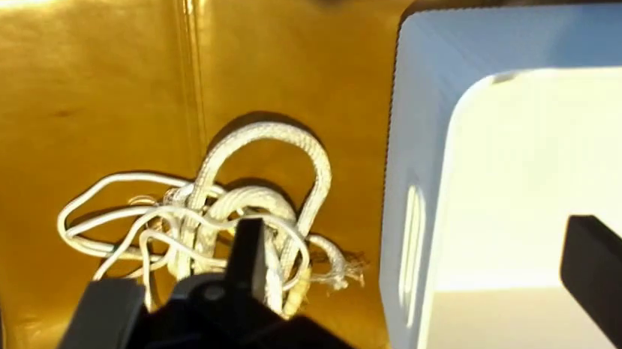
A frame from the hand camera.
Question: How far is pixel (520, 73) from me, looking through this camera in mm?
Answer: 258 mm

Question: What's the camera depth reading for pixel (320, 290) in mm?
Answer: 540 mm

Question: Looking at this photo, what's the depth of pixel (109, 32) in mm?
Answer: 428 mm

Question: Which is closest to the camera between pixel (28, 25) and pixel (518, 326)?
Answer: pixel (28, 25)

